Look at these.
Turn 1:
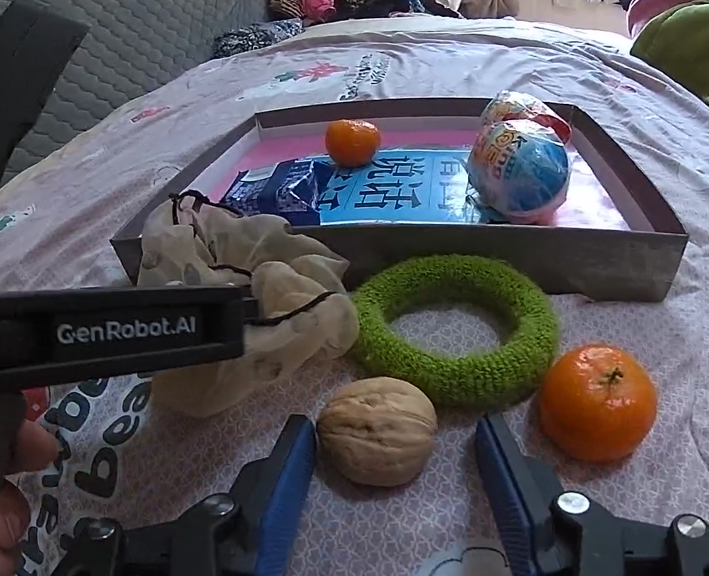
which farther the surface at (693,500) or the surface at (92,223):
The surface at (92,223)
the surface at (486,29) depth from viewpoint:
102.3 centimetres
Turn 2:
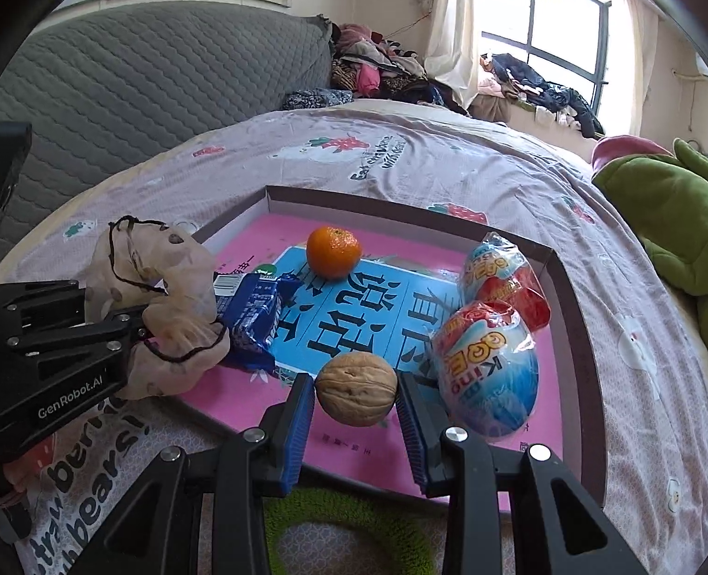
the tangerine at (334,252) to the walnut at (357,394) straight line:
11.5 centimetres
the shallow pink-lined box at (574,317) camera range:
15.8 centimetres
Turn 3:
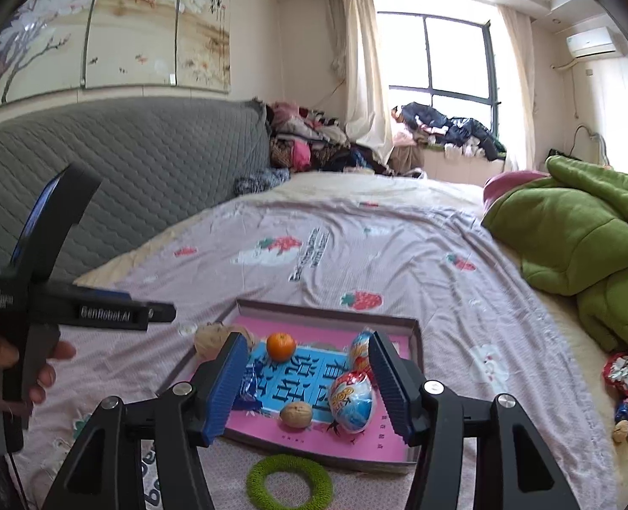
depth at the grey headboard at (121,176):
70.0 centimetres
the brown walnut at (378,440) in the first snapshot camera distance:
10.3 centimetres
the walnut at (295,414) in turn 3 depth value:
23.1 centimetres
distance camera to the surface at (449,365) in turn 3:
30.4 centimetres
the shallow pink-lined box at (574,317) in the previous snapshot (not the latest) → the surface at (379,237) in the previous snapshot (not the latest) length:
18.1 centimetres
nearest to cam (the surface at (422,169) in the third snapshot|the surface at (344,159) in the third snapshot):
The surface at (344,159) in the third snapshot
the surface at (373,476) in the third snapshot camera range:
18.3 centimetres
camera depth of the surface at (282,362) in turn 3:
33.4 centimetres
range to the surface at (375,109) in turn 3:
217.2 centimetres
